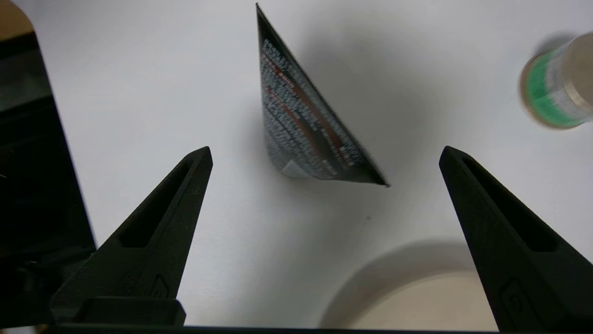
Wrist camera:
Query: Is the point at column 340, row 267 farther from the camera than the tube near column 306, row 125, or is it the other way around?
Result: point at column 340, row 267
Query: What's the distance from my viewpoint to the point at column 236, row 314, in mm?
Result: 224
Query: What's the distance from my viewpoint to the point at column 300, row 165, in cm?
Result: 16.0
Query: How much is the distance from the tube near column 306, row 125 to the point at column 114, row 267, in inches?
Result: 3.4
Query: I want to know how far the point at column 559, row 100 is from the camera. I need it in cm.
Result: 22.5
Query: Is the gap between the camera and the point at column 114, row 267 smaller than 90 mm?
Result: Yep.
